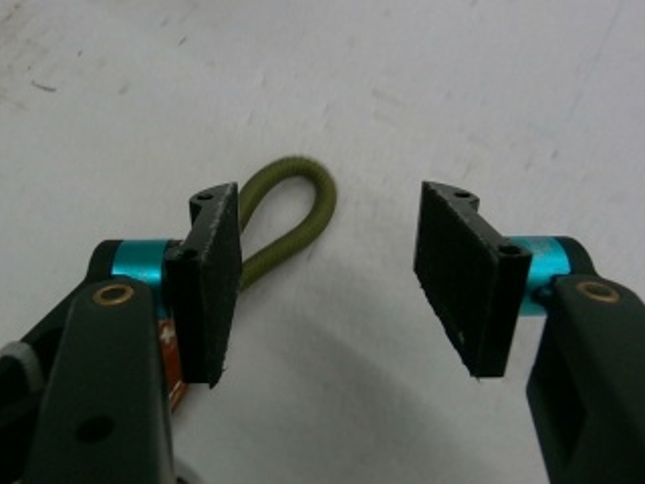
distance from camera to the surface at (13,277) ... 0.14 metres
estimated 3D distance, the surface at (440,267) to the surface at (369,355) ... 0.04 metres
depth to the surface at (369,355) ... 0.13 metres
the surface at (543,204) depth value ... 0.14 metres
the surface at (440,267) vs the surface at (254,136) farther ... the surface at (254,136)
